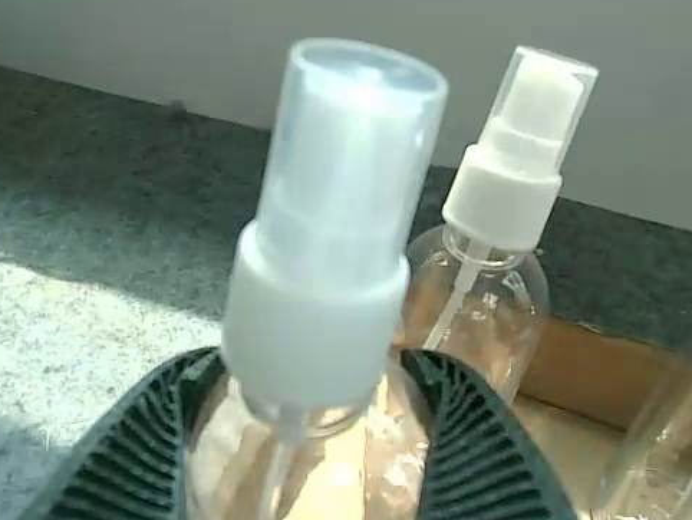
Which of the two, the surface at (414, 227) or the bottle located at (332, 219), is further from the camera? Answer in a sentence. The surface at (414, 227) is further.
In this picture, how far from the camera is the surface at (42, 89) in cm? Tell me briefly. Around 38.3 centimeters.
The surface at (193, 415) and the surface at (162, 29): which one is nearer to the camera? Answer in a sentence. It looks like the surface at (193, 415) is nearer.
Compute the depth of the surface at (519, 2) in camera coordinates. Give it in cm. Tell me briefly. Roughly 28.0 centimeters from the viewpoint.
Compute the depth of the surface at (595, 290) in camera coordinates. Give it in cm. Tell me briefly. Close to 28.9 centimeters.
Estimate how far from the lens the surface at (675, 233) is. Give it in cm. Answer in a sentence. That's 32.3 centimeters.
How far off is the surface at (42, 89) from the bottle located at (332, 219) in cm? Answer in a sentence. They're about 36.2 centimeters apart.
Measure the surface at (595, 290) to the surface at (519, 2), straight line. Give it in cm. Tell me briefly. About 13.1 centimeters apart.
